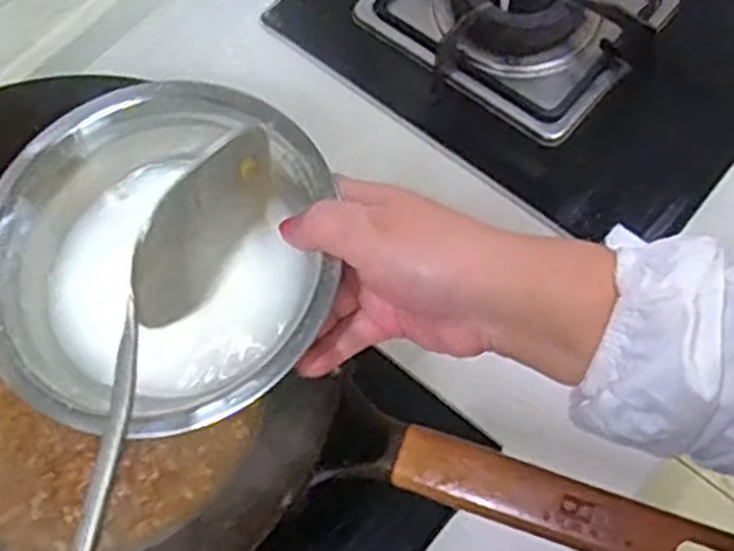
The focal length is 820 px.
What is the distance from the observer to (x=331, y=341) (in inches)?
16.23

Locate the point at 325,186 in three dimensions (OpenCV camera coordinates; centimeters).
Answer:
(-1.9, -4.2, 39.2)

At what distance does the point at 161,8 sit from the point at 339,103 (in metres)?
0.202

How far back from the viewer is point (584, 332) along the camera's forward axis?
342 mm

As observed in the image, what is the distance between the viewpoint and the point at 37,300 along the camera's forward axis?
41.1cm

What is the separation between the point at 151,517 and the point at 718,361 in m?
0.352

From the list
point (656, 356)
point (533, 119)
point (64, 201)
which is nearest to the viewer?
point (656, 356)

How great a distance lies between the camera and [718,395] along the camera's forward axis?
0.317 m

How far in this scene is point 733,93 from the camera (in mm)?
739

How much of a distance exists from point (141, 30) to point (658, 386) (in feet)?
2.072

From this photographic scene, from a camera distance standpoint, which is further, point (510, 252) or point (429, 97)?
point (429, 97)

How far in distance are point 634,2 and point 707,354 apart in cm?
50.3

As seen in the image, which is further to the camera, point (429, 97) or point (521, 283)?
point (429, 97)

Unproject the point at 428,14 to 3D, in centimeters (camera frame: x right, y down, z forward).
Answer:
(5.6, -23.4, 74.6)

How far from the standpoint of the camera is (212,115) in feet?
1.374

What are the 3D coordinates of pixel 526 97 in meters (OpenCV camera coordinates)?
(0.135, -0.149, 0.694)

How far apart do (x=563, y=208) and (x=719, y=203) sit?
13.0 centimetres

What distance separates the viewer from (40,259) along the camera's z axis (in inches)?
16.35

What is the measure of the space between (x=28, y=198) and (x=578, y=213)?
0.428m

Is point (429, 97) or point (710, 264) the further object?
point (429, 97)

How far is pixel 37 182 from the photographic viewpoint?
41.7 centimetres

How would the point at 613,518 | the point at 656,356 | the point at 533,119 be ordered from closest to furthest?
the point at 656,356, the point at 613,518, the point at 533,119

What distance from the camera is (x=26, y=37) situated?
2.259 feet
